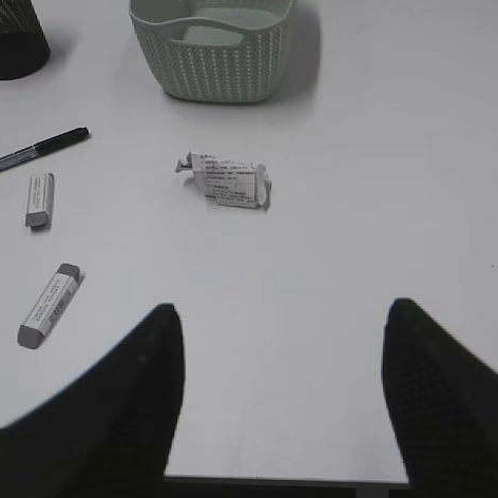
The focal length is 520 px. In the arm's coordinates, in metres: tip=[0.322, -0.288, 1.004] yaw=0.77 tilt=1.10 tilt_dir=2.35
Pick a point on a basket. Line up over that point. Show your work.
Basket: at (216, 54)
Where the gripper would land: below the image
Offset right in the image ≈ -0.058 m
Offset up in the image ≈ 0.364 m
Image right, in the arm's axes = (cos(yaw), sin(yaw)) = (cos(0.77), sin(0.77)) = (0.718, 0.696)
Image up, in the arm's axes = (-sin(yaw), cos(yaw)) = (-0.696, 0.718)
Move = offset right * image right + offset up * image up = -0.058 * (0.718, 0.696) + 0.364 * (-0.696, 0.718) = (-0.295, 0.221) m
Goal = tip + move = (0.322, -0.288) + (-0.295, 0.221) = (0.027, -0.067) m
Length of the move = sqrt((-0.295)^2 + 0.221^2) = 0.369 m
Lined up before moving (within 0.02 m)? 0.369 >= 0.02, so no
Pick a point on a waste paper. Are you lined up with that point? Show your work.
Waste paper: at (228, 179)
Where the gripper would land: below the image
Offset right in the image ≈ -0.045 m
Offset up in the image ≈ 0.244 m
Image right, in the arm's axes = (cos(yaw), sin(yaw)) = (cos(0.77), sin(0.77)) = (0.718, 0.696)
Image up, in the arm's axes = (-sin(yaw), cos(yaw)) = (-0.696, 0.718)
Move = offset right * image right + offset up * image up = -0.045 * (0.718, 0.696) + 0.244 * (-0.696, 0.718) = (-0.202, 0.144) m
Goal = tip + move = (0.322, -0.288) + (-0.202, 0.144) = (0.120, -0.144) m
Length of the move = sqrt((-0.202)^2 + 0.144^2) = 0.248 m
Lined up (within 0.02 m)? 0.248 >= 0.02, so no
